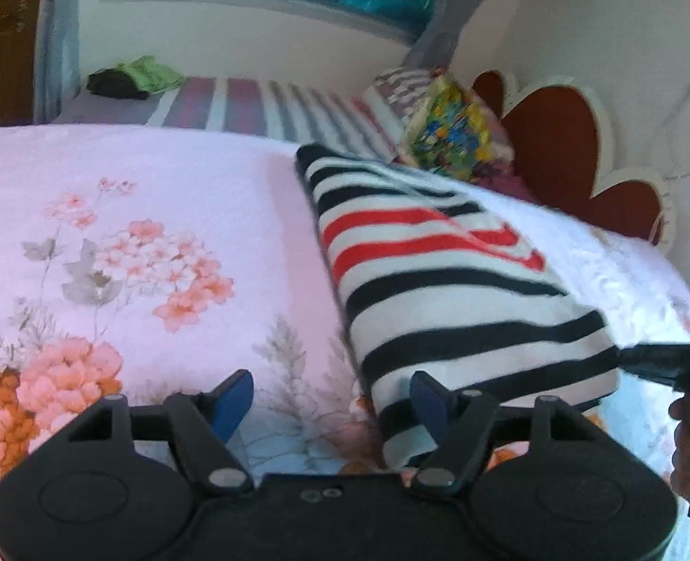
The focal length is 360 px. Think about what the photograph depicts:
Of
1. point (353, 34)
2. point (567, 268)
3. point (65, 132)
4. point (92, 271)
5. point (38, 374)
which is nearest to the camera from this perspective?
point (38, 374)

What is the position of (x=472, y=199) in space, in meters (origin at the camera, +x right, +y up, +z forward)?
(0.128, 0.082, 0.334)

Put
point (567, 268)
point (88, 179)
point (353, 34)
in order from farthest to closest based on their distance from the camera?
point (353, 34) > point (567, 268) > point (88, 179)

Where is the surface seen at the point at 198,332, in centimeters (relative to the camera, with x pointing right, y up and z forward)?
(-8.0, -2.8, 18.1)

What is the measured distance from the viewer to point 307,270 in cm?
24.6

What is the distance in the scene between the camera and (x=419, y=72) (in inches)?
54.43

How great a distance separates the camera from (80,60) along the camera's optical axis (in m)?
1.00

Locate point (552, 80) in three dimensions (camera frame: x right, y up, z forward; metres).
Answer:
(0.943, 0.912, 1.203)

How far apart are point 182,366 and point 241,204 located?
0.15m

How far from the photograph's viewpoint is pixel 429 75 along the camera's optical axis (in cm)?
132.7

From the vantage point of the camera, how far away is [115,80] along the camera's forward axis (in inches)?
35.48

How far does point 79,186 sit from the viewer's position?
8.79 inches

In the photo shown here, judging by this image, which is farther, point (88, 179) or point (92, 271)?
point (88, 179)

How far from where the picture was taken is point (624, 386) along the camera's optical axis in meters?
0.29

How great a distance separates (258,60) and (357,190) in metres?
1.50

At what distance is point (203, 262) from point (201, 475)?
0.18 metres

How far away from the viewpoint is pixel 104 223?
0.21m

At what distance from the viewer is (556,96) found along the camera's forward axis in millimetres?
1197

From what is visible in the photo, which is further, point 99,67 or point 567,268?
point 99,67

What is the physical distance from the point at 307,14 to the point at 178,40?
1.949ft

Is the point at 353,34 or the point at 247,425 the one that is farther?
the point at 353,34

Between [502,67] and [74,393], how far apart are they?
6.882ft

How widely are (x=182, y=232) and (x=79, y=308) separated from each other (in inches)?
3.65
